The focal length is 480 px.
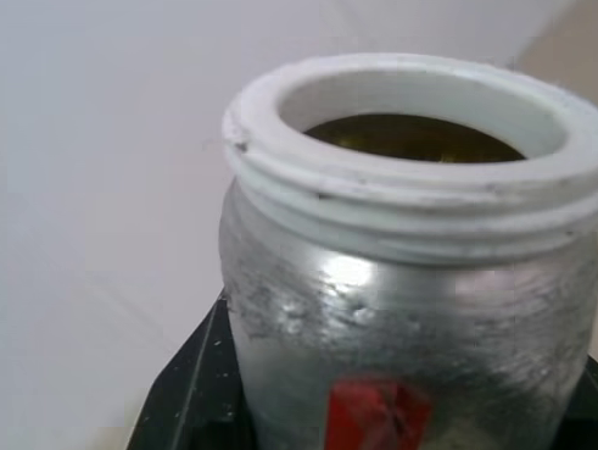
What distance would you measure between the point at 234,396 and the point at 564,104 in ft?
0.18

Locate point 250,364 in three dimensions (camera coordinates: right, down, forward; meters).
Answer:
(-0.006, 0.017, 0.059)

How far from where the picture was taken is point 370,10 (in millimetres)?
496

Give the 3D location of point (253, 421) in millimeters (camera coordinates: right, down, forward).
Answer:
(-6, 26, 62)

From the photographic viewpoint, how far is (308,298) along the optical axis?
53 mm

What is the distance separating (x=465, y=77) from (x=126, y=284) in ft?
1.51

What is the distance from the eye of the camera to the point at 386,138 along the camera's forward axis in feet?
0.23

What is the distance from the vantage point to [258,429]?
2.42 inches

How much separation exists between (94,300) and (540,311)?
0.48m

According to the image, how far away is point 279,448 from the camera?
60 mm

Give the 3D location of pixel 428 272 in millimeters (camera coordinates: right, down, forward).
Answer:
(14, 5, 52)

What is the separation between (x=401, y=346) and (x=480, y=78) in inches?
1.43

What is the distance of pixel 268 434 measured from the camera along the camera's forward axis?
2.38 inches

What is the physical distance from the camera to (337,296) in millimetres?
53

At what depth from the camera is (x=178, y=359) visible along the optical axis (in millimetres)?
68

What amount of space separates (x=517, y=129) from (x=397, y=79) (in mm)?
17

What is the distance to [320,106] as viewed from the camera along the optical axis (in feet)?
0.21
